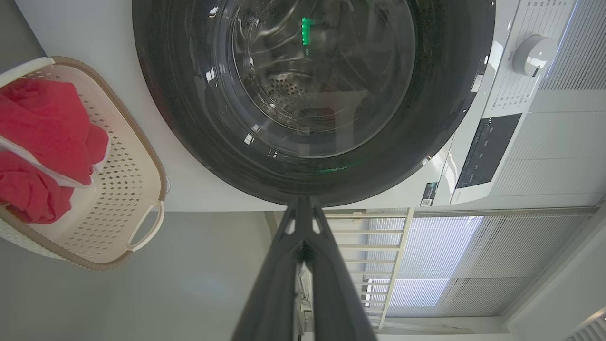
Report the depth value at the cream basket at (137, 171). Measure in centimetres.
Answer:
47.7 cm.
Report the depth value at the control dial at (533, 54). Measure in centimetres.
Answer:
33.3 cm.
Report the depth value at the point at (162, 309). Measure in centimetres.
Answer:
65.9 cm.
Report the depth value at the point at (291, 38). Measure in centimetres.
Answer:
38.1 cm.
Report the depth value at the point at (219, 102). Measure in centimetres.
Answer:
41.5 cm.
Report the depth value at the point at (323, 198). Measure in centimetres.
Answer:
46.9 cm.
